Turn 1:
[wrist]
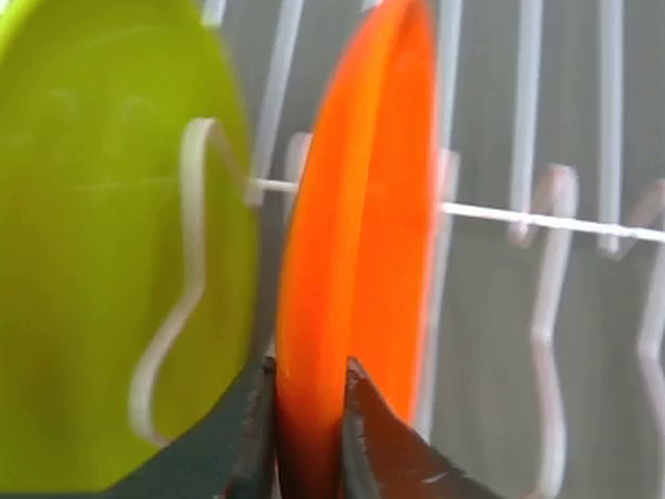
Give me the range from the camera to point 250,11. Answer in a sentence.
It's about 295 mm away.
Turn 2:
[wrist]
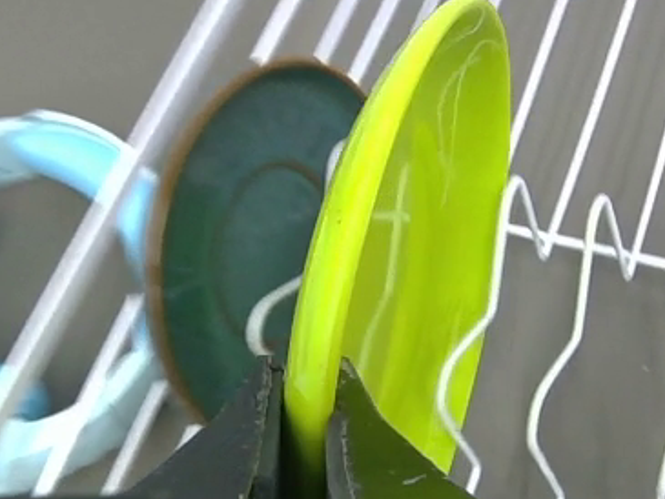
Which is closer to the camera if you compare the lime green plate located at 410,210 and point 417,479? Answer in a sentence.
That would be point 417,479.
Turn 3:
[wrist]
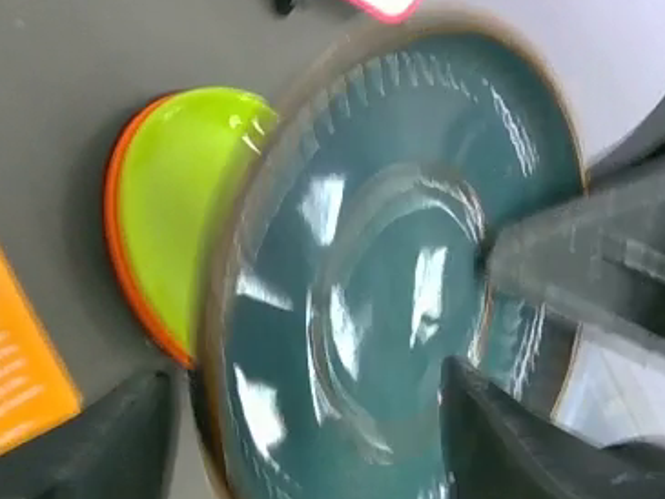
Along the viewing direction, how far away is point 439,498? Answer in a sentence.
Point 439,498 sits about 191 mm away.
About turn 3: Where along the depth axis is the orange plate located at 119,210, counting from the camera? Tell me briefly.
301 mm.
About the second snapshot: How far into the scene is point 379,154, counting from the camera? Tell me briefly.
113 mm.
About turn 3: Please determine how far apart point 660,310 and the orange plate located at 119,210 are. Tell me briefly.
211 mm
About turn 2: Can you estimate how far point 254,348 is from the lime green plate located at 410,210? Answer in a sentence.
They're about 96 mm apart.
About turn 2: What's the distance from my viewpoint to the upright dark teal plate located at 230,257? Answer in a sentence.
Its depth is about 245 mm.
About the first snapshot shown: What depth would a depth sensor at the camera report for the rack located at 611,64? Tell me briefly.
Estimated at 297 mm.
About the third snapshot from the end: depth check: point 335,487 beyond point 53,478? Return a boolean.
false
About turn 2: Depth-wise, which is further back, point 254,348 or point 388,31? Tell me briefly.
point 388,31
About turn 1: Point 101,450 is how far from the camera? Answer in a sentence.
Point 101,450 sits about 156 mm away.
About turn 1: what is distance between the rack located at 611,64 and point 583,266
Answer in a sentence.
The distance is about 89 mm.
